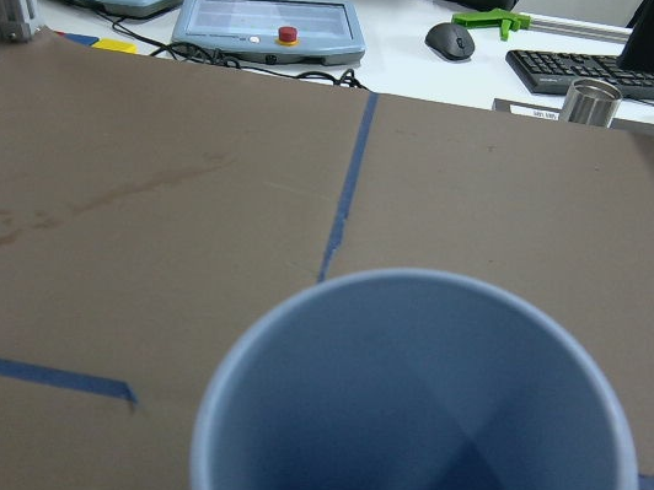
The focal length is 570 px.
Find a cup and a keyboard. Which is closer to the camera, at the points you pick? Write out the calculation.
Cup: pixel (593, 100), depth ≈ 62.5 cm
Keyboard: pixel (547, 73), depth ≈ 91.7 cm
Comparison: 62.5 < 91.7
Closer: cup
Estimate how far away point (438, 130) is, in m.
0.56
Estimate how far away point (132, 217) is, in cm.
41.5
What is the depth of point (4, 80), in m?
0.55
